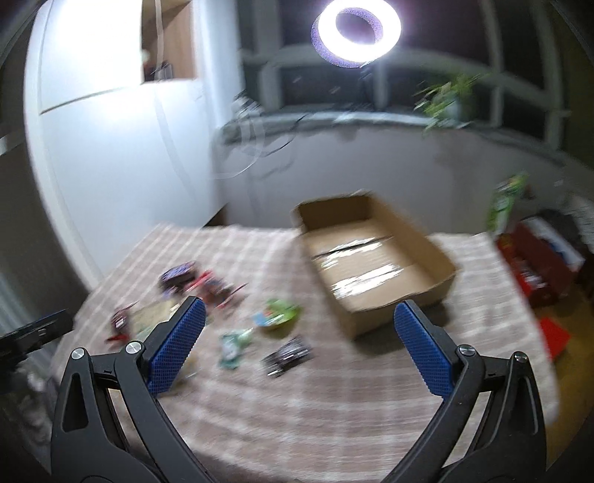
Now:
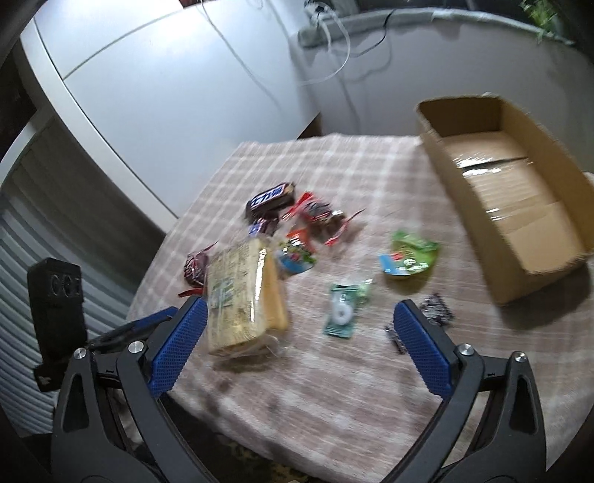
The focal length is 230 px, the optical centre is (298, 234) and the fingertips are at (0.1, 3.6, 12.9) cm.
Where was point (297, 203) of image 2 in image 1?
[199, 278]
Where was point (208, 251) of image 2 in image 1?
[131, 308]
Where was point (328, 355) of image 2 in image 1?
[223, 381]
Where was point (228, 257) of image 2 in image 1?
[149, 310]
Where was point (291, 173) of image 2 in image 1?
[195, 256]
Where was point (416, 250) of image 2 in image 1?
[282, 310]
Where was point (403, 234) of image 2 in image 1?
[274, 300]
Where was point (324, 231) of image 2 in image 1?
[218, 299]
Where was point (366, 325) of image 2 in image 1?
[249, 360]
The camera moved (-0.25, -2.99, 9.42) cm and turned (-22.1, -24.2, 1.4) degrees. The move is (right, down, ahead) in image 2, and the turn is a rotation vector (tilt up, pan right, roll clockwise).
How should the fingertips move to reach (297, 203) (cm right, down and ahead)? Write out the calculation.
Same point in image 1: (199, 278)
Lens distortion: too large to triangulate
Depth by eye ≈ 27.2 cm
Right of the camera = (x - centre x) × depth / focal length = (297 - 298) × 27.2 / 230 = -0.1 cm
Down from the camera = (y - centre y) × depth / focal length = (203 - 234) × 27.2 / 230 = -3.7 cm
From the fingertips = (right, down, depth) - fingertips = (-0.1, -3.7, 27.2) - (0.1, 3.6, 12.9) = (-0.2, -7.3, 14.3) cm
Between the fingers? no
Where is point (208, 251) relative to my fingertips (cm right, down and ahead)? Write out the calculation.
Same point in image 1: (131, 308)
Lens distortion: too large to triangulate
Depth by eye ≈ 30.6 cm
Right of the camera ≈ -12.6 cm
Down from the camera ≈ 2.4 cm
From the fingertips = (right, down, depth) - fingertips = (-12.6, 2.4, 30.6) - (0.1, 3.6, 12.9) = (-12.7, -1.2, 17.7) cm
Between the fingers? no
